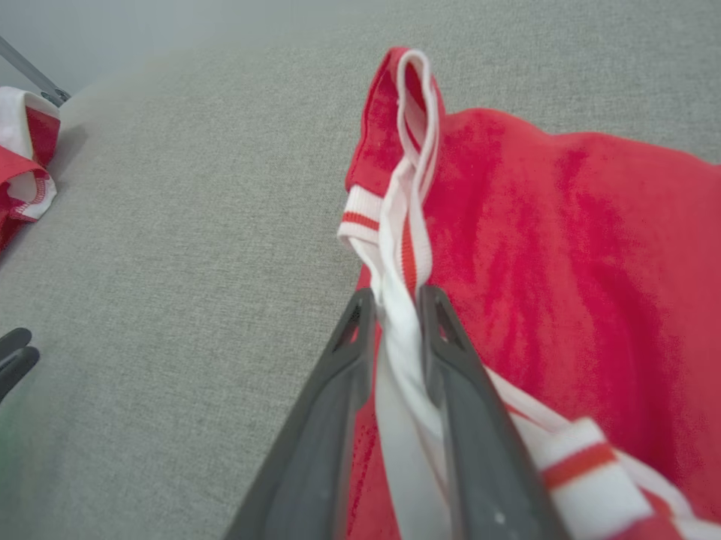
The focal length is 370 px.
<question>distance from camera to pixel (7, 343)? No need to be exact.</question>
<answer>216 millimetres</answer>
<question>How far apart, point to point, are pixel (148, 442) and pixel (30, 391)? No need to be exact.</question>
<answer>113 millimetres</answer>
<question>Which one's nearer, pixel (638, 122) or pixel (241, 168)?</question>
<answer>Pixel (638, 122)</answer>
